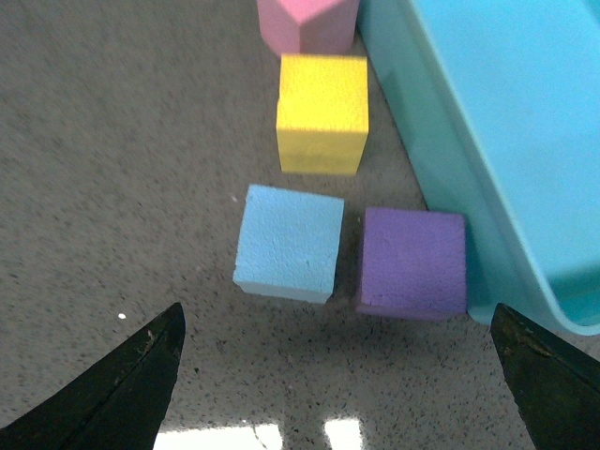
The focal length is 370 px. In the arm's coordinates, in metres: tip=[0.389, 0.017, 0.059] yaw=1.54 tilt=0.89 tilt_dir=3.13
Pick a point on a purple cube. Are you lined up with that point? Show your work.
Purple cube: pixel (413, 271)
Spot straight below the gripper: (315, 347)
Error right in the picture ≈ 0.053 m
Error up in the picture ≈ 0.038 m
Picture right, in the arm's axes = (cos(yaw), sin(yaw)) = (cos(1.54), sin(1.54)) = (0.031, 1.000)
Picture up, in the arm's axes = (-sin(yaw), cos(yaw)) = (-1.000, 0.031)
Move = error right * picture right + error up * picture up = 0.053 * (0.031, 1.000) + 0.038 * (-1.000, 0.031) = (-0.036, 0.054) m
Target = tip + move = (0.389, 0.017) + (-0.036, 0.054) = (0.353, 0.071) m
Length of the move = sqrt((-0.036)^2 + 0.054^2) = 0.065 m
Lined up (within 0.02 m)? 0.065 >= 0.02, so no
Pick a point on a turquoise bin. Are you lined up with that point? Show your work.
Turquoise bin: pixel (490, 83)
Spot straight below the gripper: (315, 347)
Error right in the picture ≈ 0.148 m
Error up in the picture ≈ 0.216 m
Picture right, in the arm's axes = (cos(yaw), sin(yaw)) = (cos(1.54), sin(1.54)) = (0.031, 1.000)
Picture up, in the arm's axes = (-sin(yaw), cos(yaw)) = (-1.000, 0.031)
Move = error right * picture right + error up * picture up = 0.148 * (0.031, 1.000) + 0.216 * (-1.000, 0.031) = (-0.211, 0.155) m
Target = tip + move = (0.389, 0.017) + (-0.211, 0.155) = (0.178, 0.172) m
Length of the move = sqrt((-0.211)^2 + 0.155^2) = 0.262 m
Lined up (within 0.02 m)? 0.262 >= 0.02, so no
